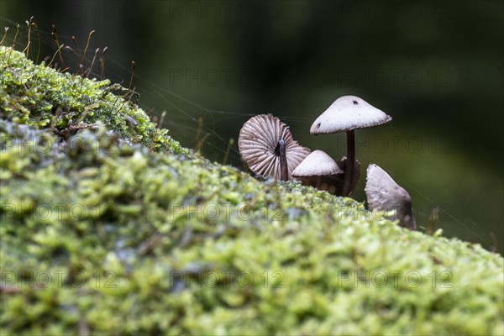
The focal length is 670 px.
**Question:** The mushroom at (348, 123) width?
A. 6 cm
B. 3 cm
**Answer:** B

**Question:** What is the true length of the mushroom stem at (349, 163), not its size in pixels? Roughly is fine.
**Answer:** 3 cm

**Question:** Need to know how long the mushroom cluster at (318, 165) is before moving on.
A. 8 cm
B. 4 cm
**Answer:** A

